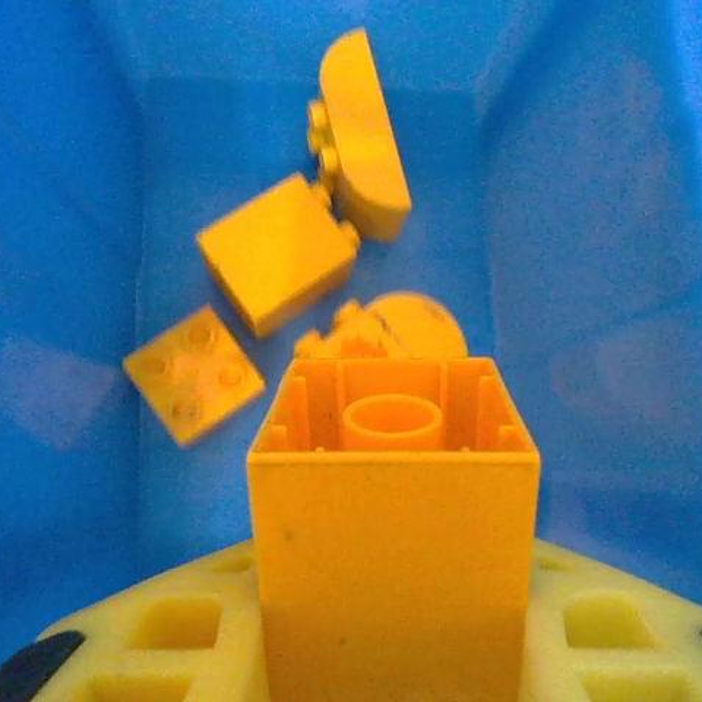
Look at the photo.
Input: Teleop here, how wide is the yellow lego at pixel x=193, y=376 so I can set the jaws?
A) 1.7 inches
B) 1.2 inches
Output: B)
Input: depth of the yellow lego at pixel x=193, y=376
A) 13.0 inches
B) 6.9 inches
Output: B)
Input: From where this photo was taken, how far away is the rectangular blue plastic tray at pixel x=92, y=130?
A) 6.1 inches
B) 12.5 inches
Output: A)
